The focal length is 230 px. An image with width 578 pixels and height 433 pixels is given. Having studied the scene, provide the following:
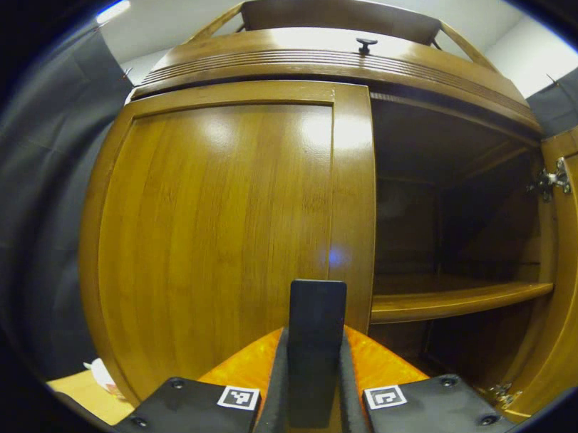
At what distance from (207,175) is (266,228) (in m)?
0.068

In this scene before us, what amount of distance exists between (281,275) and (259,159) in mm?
98

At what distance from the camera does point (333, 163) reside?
166 mm

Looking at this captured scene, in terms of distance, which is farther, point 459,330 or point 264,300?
point 459,330

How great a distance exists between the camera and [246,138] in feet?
0.571

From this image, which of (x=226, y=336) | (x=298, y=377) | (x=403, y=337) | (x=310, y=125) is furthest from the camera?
(x=403, y=337)

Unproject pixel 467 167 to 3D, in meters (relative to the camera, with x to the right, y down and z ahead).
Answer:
(0.323, -0.107, 0.314)

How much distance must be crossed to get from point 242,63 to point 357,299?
0.282m

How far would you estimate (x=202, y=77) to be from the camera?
0.635 feet

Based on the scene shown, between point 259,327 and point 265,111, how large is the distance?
0.641 feet

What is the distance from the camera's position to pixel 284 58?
0.629 feet

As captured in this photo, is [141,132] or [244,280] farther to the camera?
[141,132]

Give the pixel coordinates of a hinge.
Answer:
(549, 181)

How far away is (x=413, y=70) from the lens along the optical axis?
0.589 ft

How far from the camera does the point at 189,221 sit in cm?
16.4

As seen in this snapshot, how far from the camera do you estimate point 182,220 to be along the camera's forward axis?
0.538 feet

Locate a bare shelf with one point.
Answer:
[456, 298]

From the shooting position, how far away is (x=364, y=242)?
153mm

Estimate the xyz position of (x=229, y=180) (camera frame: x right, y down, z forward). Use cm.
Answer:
(-4.5, -3.1, 16.8)
